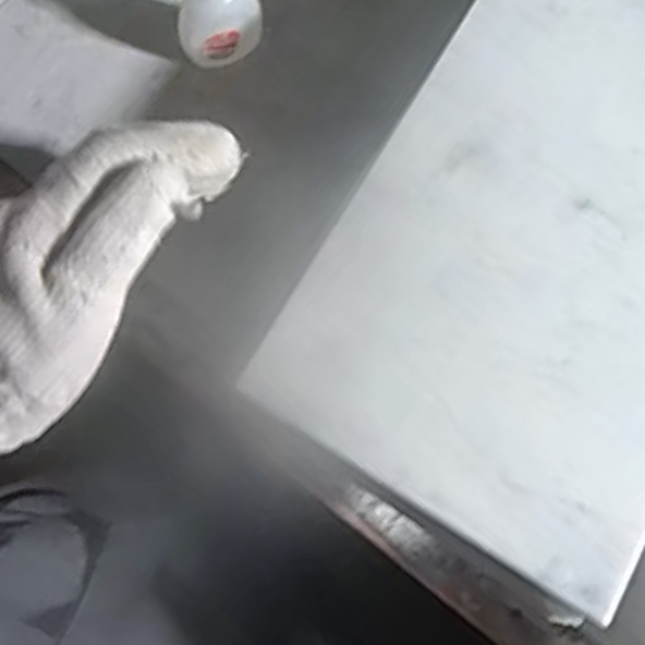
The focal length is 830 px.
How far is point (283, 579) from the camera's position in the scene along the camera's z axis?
0.500m

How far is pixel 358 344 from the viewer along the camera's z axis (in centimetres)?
32.1

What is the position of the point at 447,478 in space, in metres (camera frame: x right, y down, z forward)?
(0.045, 0.054, 0.313)

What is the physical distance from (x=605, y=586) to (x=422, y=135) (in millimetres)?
175

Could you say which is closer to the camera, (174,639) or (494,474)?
(494,474)

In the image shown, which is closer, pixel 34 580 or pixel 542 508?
pixel 542 508

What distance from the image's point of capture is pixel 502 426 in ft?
1.041

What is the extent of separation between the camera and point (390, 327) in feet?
1.055

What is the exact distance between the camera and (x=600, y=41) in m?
0.340

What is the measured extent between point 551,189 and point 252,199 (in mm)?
168

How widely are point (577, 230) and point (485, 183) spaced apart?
0.131 ft

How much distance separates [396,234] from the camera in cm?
32.5

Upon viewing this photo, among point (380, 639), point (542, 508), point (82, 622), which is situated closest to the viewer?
point (542, 508)

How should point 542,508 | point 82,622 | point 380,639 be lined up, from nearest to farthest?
point 542,508
point 82,622
point 380,639

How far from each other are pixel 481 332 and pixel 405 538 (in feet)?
0.473

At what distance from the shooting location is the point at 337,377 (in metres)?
0.320

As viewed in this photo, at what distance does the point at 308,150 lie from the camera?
439 mm

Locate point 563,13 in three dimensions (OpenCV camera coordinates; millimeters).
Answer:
(104, -132, 342)

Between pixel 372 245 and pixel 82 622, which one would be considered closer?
pixel 372 245

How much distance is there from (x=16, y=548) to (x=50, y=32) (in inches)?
11.38

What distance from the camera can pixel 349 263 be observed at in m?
0.323

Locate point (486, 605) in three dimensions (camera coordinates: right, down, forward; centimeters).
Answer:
(7.7, 12.9, 42.3)

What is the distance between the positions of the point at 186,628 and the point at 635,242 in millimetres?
314
